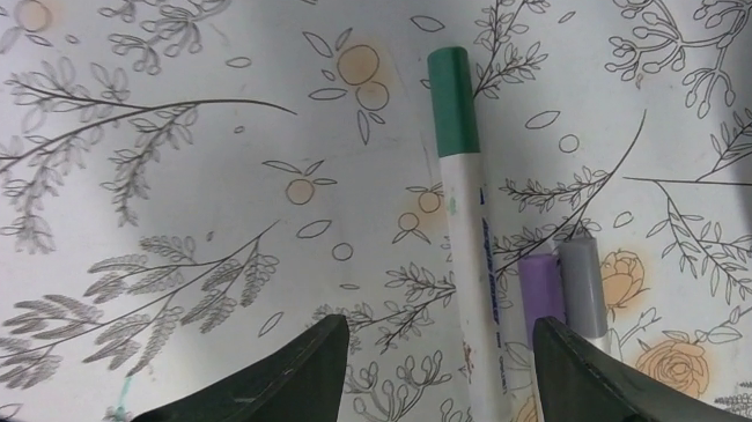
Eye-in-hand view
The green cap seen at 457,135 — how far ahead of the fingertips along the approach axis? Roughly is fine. about 4 centimetres
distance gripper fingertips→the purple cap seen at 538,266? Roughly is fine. about 4 centimetres
